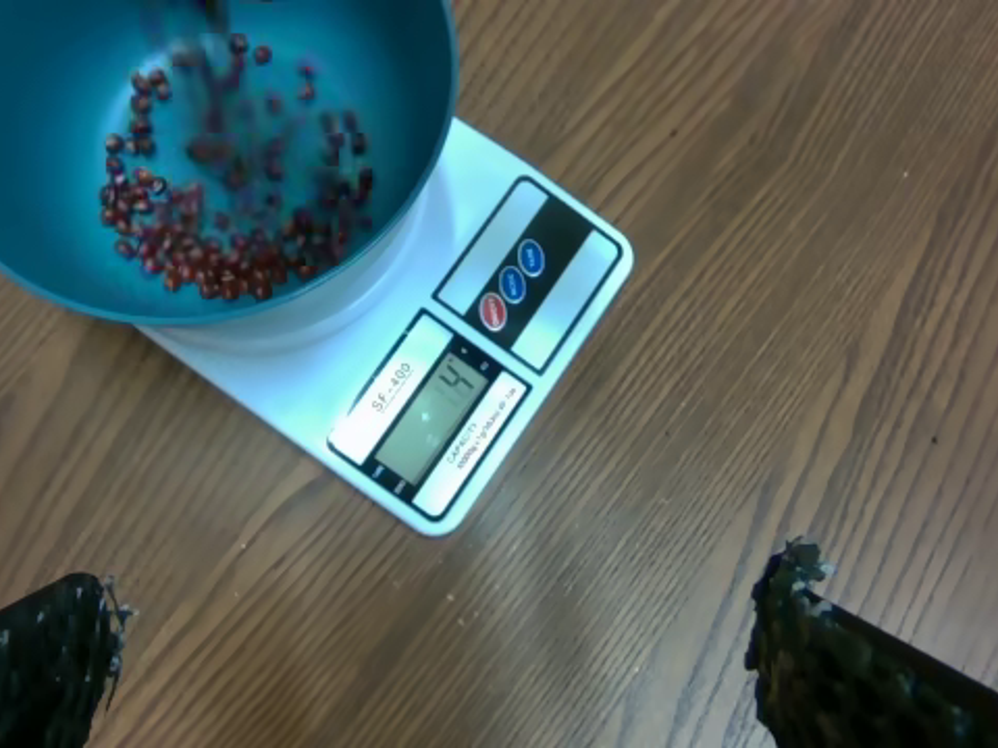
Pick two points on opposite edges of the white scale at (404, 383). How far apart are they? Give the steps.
Actual size ≈ 15.1 cm
Opposite edges: (292, 438), (503, 147)
Size in the image = sqrt((503 - 292)^2 + (438 - 147)^2) = 359 px
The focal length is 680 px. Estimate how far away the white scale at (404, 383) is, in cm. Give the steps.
Distance = focal length * actual size / size in the image = 680 * 15.1 / 359 = 28.6 cm
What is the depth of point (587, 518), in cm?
28.2
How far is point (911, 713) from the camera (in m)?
0.067
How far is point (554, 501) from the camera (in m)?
0.283
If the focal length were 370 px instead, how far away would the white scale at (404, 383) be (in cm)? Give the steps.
Distance = focal length * actual size / size in the image = 370 * 15.1 / 359 = 15.6 cm
